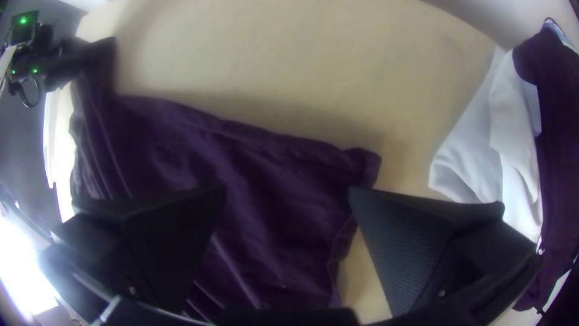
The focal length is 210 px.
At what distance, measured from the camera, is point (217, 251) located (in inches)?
7.13

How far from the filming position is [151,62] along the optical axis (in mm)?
210

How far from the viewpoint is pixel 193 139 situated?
0.612 feet

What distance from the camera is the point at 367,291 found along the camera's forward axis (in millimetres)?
165

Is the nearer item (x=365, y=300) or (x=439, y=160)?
(x=439, y=160)

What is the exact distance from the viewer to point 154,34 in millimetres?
210

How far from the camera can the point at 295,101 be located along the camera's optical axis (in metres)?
0.175

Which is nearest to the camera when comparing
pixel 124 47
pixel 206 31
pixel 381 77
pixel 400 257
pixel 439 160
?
pixel 400 257

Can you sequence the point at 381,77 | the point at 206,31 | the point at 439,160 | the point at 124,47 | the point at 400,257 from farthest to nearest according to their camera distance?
the point at 124,47
the point at 206,31
the point at 381,77
the point at 439,160
the point at 400,257

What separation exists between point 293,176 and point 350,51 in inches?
4.65

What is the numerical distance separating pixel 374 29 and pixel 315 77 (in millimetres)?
74

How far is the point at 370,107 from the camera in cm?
16.3

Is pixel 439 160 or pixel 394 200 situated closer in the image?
pixel 394 200

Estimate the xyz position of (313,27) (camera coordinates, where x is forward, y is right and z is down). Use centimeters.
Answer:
(17.0, 2.1, -10.2)

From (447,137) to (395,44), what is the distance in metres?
0.095

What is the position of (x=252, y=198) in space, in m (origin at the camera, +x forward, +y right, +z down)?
(0.173, -0.033, 0.052)

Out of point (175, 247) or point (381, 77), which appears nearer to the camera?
point (175, 247)

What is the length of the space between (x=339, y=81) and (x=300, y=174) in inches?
3.30

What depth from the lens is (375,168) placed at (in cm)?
15.5

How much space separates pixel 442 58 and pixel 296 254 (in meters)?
0.228

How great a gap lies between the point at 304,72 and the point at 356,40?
0.186ft

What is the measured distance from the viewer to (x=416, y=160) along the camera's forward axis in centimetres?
15.6

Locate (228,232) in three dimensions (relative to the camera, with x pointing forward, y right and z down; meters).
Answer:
(0.177, -0.059, 0.090)
